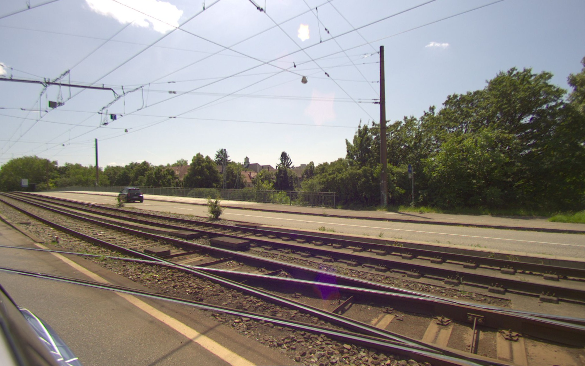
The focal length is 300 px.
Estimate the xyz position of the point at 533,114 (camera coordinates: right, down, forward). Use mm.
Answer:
(18317, -4916, 22721)

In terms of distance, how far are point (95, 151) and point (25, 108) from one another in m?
58.2

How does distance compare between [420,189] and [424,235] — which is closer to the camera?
[424,235]

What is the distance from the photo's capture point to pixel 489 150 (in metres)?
18.8

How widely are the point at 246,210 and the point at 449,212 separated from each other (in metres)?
14.0

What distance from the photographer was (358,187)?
23411 millimetres

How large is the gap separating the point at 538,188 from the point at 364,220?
718 inches

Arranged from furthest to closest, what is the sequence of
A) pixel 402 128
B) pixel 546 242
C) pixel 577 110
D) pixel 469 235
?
pixel 402 128 → pixel 577 110 → pixel 469 235 → pixel 546 242

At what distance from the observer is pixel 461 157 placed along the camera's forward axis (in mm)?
21860

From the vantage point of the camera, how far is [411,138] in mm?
23809

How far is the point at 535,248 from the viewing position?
8.01 meters

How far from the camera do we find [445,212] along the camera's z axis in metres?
18.6

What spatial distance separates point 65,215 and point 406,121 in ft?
84.6

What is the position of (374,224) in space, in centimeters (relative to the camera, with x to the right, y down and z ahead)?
(387, 186, 1369)

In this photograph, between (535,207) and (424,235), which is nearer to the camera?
(424,235)

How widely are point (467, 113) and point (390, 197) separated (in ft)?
32.2

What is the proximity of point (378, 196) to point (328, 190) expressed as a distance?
4.39 metres

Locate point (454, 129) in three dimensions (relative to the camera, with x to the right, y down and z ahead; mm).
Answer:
(12315, -3742, 22476)

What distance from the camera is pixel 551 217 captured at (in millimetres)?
15361

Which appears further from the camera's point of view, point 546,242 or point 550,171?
point 550,171

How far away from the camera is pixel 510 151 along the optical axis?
67.8ft

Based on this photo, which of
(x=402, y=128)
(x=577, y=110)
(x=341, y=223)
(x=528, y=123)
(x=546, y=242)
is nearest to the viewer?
(x=546, y=242)

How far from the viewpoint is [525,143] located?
791 inches
